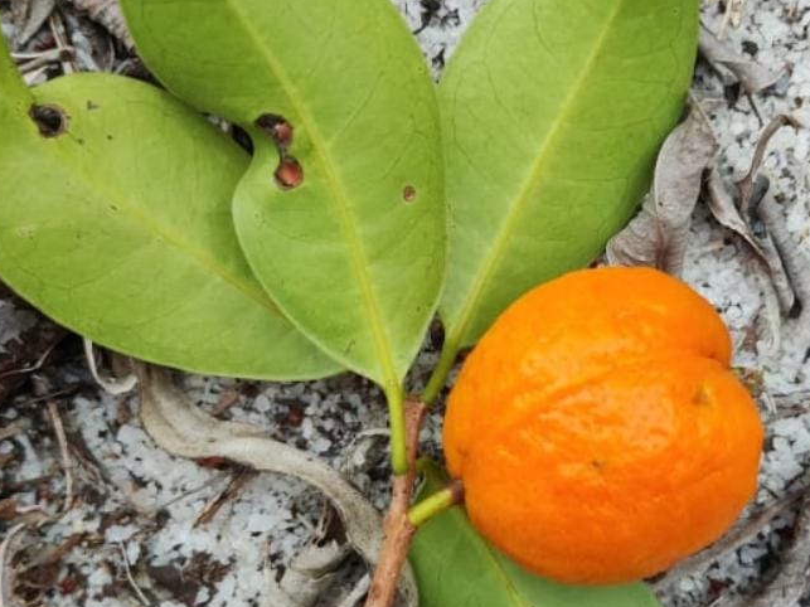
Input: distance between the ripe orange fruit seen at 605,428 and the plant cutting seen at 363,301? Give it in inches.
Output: 1.7 inches.
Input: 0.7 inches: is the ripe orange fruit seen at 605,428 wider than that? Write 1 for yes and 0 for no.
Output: 1
